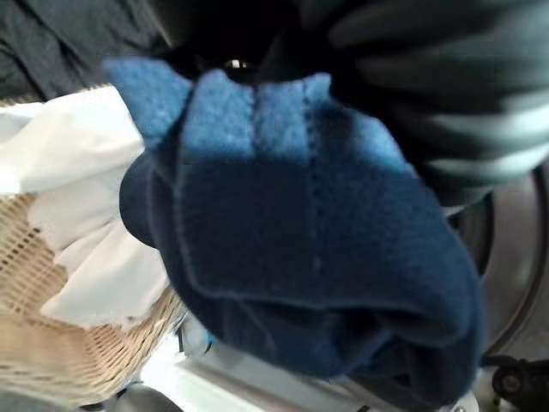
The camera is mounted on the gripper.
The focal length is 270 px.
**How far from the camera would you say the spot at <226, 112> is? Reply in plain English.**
The estimated depth of the spot at <226, 112> from the camera is 5 centimeters.

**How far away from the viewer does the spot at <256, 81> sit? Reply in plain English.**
In this image, the depth of the spot at <256, 81> is roughly 6 centimeters.

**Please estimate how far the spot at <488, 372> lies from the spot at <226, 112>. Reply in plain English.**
The actual distance between the spot at <488, 372> and the spot at <226, 112> is close to 21 centimeters.

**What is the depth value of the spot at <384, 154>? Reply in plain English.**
The camera sees the spot at <384, 154> at a depth of 5 centimeters.

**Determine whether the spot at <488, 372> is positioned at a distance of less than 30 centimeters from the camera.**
Yes.

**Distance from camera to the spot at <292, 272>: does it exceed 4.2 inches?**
No.

